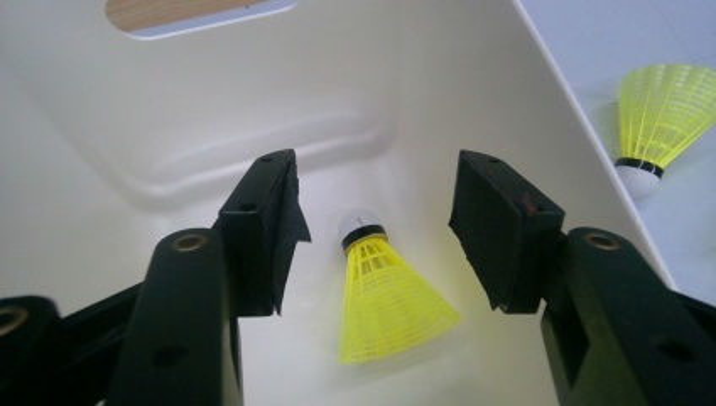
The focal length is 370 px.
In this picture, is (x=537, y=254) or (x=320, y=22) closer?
(x=537, y=254)

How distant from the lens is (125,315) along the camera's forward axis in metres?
0.071

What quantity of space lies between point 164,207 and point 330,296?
117mm

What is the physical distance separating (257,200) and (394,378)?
0.167 metres

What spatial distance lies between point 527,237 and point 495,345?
6.47 inches

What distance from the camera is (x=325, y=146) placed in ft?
0.805

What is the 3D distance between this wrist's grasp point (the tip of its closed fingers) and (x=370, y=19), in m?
0.117

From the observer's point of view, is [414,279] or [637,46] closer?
[414,279]

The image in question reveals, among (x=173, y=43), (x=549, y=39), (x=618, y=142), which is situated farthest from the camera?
(x=549, y=39)

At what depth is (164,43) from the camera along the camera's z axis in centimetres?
16.8

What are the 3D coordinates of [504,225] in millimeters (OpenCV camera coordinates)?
(34, 5, 85)

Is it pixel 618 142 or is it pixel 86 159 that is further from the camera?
pixel 618 142

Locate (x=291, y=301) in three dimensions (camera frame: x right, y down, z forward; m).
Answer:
(-0.040, 0.058, 0.218)

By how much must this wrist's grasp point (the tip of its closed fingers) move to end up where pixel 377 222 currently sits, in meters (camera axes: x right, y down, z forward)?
(0.007, 0.017, 0.122)

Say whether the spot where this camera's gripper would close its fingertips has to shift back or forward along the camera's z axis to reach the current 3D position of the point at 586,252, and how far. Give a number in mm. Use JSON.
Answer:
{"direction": "back", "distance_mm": 36}

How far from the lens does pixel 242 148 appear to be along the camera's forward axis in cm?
24.0

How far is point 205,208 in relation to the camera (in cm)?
22.9

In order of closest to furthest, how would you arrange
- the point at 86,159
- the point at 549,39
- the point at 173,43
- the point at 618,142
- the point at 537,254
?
1. the point at 537,254
2. the point at 173,43
3. the point at 86,159
4. the point at 618,142
5. the point at 549,39

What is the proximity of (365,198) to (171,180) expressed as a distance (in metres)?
0.124

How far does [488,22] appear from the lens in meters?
0.127

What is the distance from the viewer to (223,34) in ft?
0.572

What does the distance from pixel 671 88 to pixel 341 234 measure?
218mm

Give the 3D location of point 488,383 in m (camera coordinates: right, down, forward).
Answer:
(0.076, 0.104, 0.212)

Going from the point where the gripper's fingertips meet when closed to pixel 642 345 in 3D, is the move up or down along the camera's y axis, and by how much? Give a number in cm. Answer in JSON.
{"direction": "down", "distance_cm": 2.5}

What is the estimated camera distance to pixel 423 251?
0.232 m

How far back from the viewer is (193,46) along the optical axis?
0.174m

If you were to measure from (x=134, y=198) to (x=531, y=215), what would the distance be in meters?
0.230
